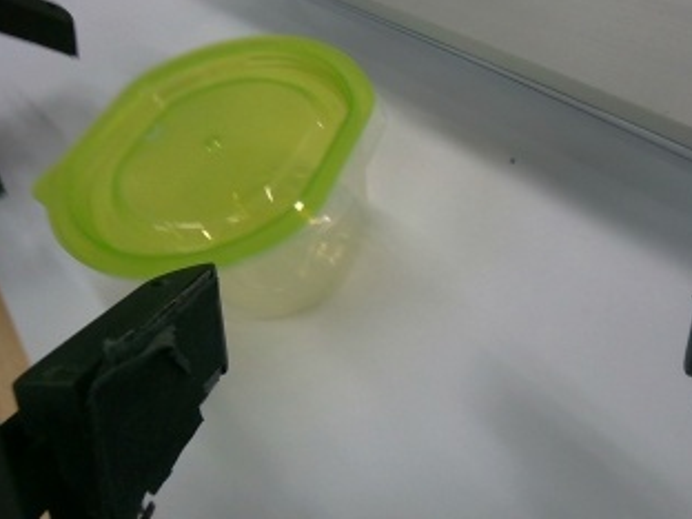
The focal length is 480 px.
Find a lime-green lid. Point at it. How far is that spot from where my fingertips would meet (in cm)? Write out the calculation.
Where the fingertips would meet: at (449, 280), depth ≈ 11.2 cm
Lime-green lid: at (198, 174), depth ≈ 14.9 cm
Ahead = object depth - fingertip depth = 14.9 - 11.2 = 3.7 cm
Right of the fingertips ≈ -7.5 cm
Down from the fingertips ≈ -3.1 cm
Distance = √(ahead² + right² + down²) = √(3.7² + (-7.5)² + (-3.1)²) = 8.9 cm
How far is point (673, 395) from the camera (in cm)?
14.7
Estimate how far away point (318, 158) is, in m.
0.143
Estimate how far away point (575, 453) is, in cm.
14.3
